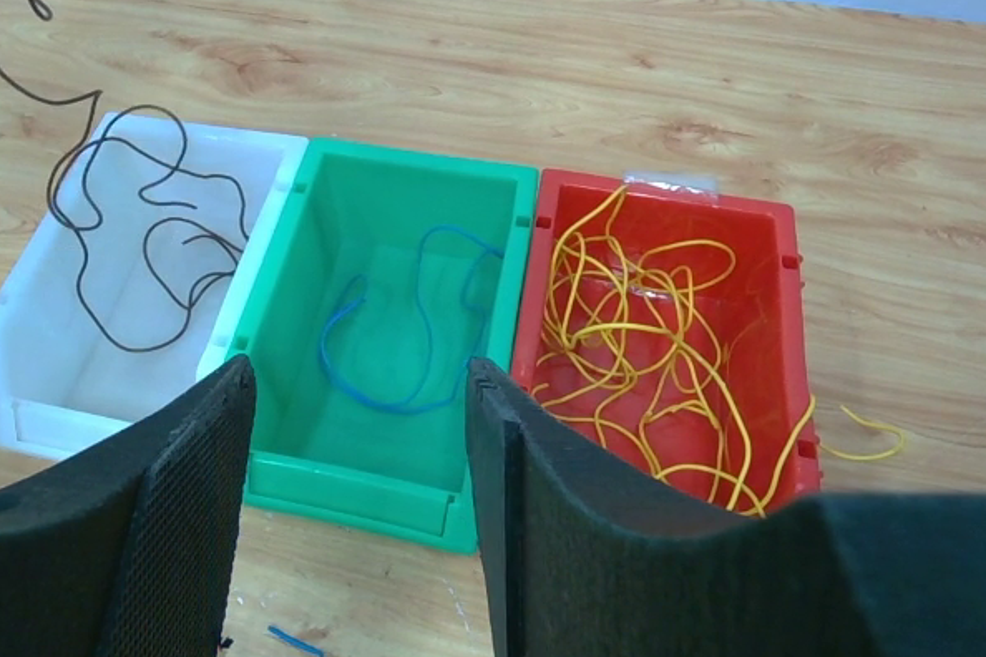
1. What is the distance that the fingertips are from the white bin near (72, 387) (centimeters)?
29.9 centimeters.
